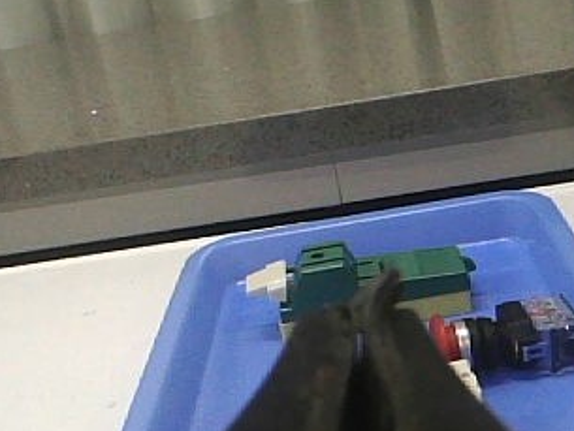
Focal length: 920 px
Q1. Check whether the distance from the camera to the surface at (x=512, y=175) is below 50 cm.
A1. no

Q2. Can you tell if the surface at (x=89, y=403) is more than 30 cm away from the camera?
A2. yes

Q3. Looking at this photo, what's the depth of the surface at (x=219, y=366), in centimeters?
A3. 56.9 cm

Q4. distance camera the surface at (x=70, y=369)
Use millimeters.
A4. 613 mm

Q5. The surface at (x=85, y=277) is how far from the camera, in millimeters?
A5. 745 mm

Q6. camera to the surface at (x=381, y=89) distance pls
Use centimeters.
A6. 74.3 cm

